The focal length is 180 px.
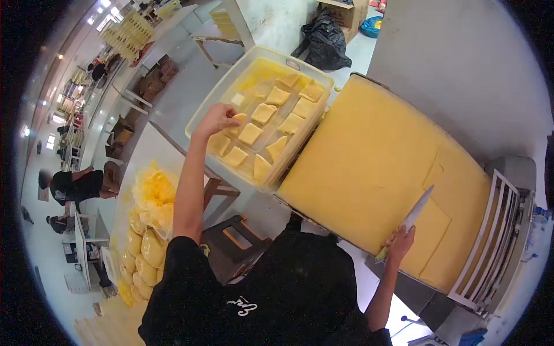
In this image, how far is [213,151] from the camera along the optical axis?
0.472 meters

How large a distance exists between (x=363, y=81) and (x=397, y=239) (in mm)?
529

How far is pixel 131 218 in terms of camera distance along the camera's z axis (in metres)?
0.745

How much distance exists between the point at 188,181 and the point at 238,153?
0.557 feet

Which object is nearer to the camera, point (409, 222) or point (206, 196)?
point (409, 222)

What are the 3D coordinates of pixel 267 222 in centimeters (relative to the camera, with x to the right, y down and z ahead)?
(-17.4, 40.2, 145.0)

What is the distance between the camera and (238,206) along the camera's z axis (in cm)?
144.5

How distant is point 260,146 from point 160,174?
1.928 feet

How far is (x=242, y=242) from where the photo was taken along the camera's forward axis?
104.7 centimetres

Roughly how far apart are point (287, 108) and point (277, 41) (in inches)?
47.22

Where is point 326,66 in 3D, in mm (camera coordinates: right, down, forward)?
(365, -1044, 1458)

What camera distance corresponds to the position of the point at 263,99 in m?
0.505

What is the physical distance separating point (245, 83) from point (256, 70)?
0.060 m

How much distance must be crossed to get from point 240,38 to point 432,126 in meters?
1.311

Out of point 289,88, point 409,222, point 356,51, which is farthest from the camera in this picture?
point 356,51

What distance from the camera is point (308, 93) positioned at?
47.1cm

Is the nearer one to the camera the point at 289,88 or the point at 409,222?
the point at 409,222

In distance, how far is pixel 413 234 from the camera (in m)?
0.384

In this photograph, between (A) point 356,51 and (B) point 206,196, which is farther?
(A) point 356,51

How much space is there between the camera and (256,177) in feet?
1.507

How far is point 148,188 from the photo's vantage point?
2.129ft

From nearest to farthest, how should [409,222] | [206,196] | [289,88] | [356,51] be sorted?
[409,222] → [289,88] → [206,196] → [356,51]

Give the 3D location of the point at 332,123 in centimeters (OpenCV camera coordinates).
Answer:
(13.5, -16.0, 52.7)
